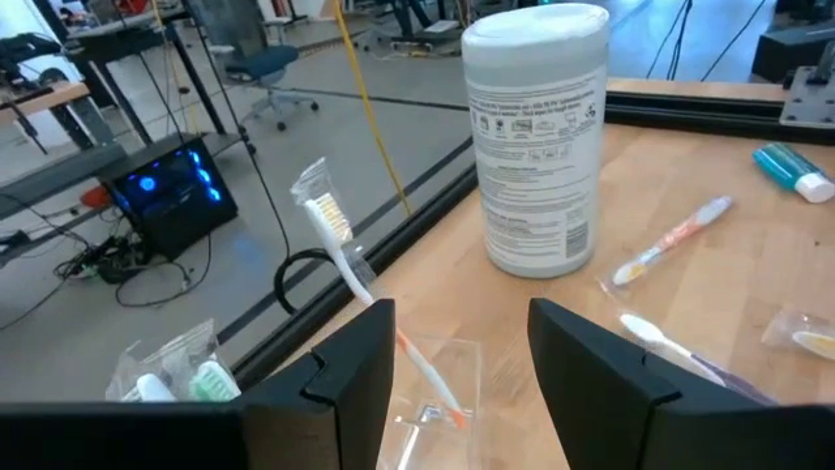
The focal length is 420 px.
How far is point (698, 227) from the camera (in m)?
0.408
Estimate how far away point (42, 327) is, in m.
1.937
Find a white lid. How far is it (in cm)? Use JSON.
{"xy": [536, 25], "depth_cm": 29.8}
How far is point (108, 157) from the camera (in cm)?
205.7
